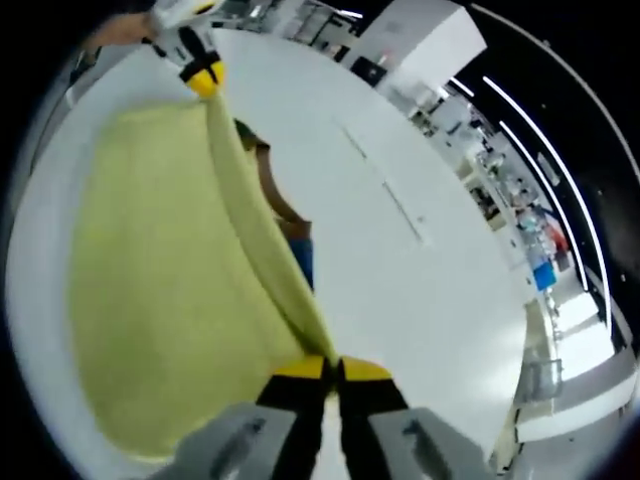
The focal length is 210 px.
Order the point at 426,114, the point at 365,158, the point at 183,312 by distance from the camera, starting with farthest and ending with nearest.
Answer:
the point at 426,114, the point at 365,158, the point at 183,312

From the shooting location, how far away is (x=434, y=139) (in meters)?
1.789

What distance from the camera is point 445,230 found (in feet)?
1.174

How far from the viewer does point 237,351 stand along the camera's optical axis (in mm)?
106

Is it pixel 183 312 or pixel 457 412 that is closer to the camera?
pixel 183 312

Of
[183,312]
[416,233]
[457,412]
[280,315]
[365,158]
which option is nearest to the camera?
[183,312]

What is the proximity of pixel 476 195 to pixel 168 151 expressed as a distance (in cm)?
494.4

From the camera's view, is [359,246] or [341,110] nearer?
[359,246]

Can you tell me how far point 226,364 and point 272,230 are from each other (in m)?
0.092

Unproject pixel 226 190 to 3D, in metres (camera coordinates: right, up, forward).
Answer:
(-0.077, 0.042, 0.160)

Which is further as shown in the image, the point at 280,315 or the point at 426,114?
the point at 426,114

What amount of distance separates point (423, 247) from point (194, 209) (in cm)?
28.6

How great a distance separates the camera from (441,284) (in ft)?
0.861

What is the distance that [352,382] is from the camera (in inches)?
3.08

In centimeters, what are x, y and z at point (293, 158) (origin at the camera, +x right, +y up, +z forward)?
(-3.3, 10.1, 24.7)

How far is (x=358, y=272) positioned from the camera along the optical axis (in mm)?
201

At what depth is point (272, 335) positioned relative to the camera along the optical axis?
12.0cm

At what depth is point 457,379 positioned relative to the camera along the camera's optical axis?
0.187 meters

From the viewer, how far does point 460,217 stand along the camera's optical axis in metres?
0.453

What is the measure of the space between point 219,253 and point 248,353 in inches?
2.75

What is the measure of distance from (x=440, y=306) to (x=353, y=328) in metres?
0.149

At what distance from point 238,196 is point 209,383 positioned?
0.437 feet

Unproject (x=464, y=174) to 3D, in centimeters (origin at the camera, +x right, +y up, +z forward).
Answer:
(173.2, 84.0, 205.6)
